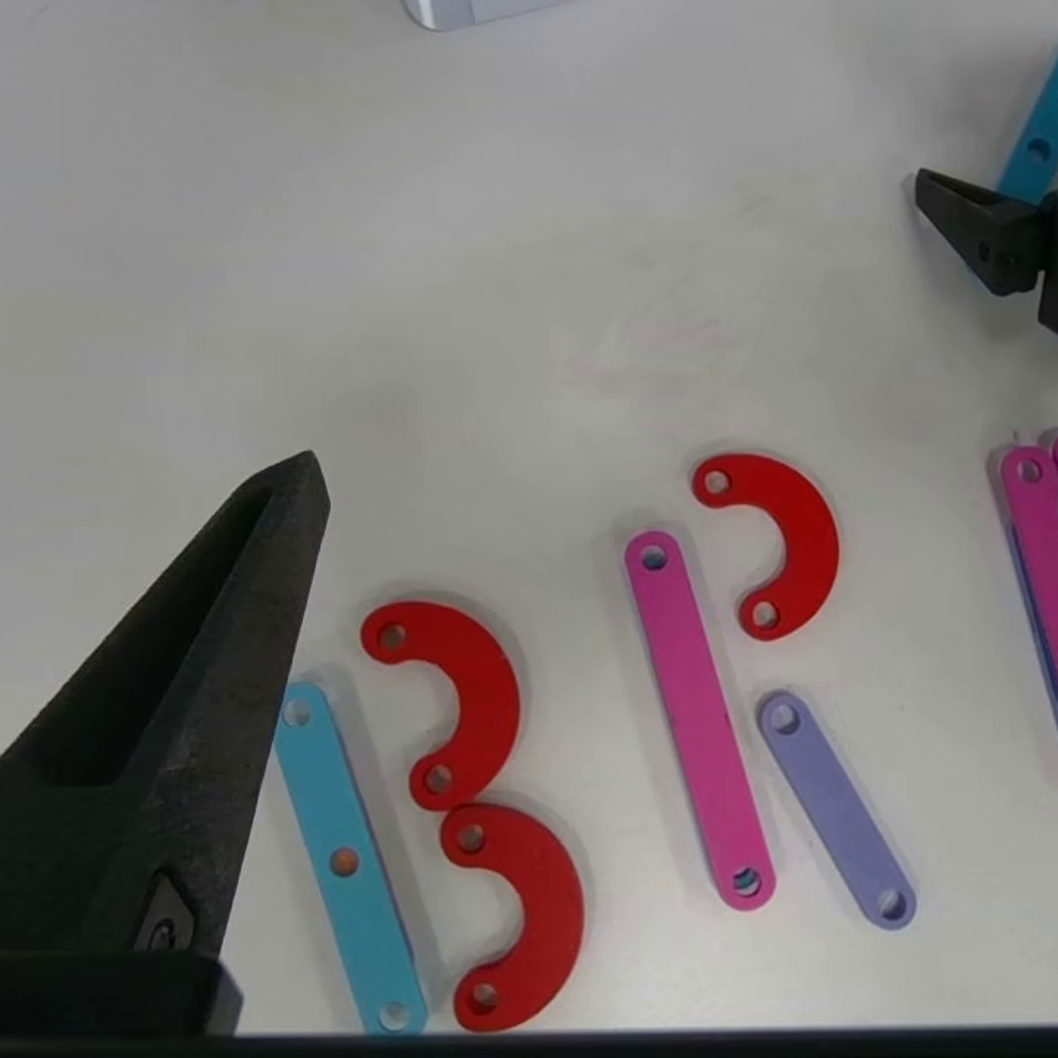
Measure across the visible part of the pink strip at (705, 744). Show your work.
True size: about 13.3 cm
Edges: (645, 532), (753, 909)
Size in the image = sqrt((753 - 645)^2 + (909 - 532)^2) = 392 px
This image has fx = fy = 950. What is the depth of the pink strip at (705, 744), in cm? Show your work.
Distance = focal length * true size / size in the image = 950 * 13.3 / 392 = 32.2 cm
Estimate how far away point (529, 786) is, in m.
0.324
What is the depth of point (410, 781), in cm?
31.6
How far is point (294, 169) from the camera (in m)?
0.362
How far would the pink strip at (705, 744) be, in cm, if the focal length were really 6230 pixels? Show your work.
Distance = focal length * true size / size in the image = 6230 * 13.3 / 392 = 211.4 cm
